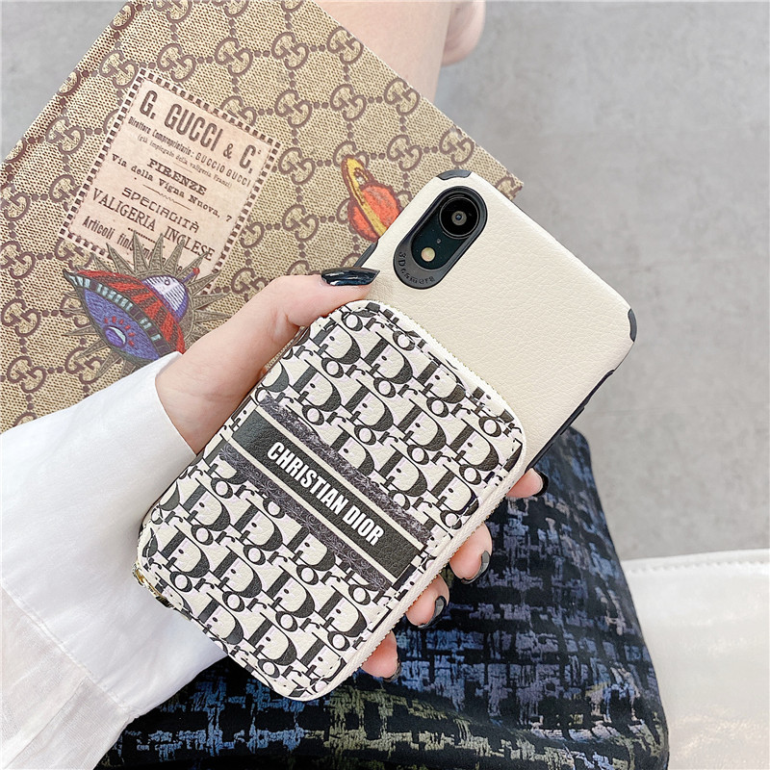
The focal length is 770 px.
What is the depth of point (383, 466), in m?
0.22
